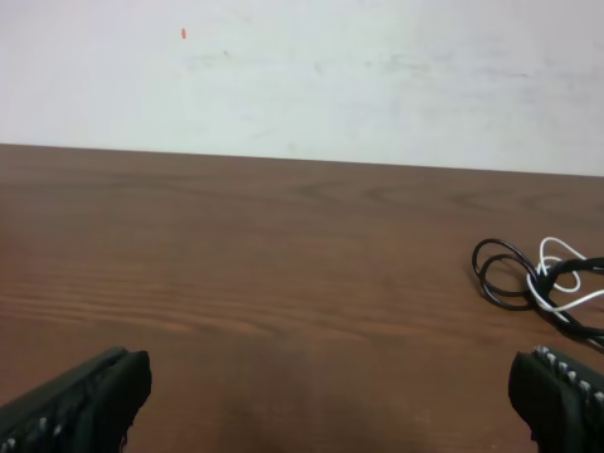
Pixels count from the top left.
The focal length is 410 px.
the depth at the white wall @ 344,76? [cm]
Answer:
Roughly 55.7 centimeters.
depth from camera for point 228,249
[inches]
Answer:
The camera is 16.6 inches from point 228,249.
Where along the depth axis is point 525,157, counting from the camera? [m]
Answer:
0.589 meters, roughly.
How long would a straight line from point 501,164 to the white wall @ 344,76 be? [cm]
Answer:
I'd say 27.1 centimeters.
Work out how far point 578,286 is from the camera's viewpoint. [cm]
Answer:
It's about 36.8 centimeters away.
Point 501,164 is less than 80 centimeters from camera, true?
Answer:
yep
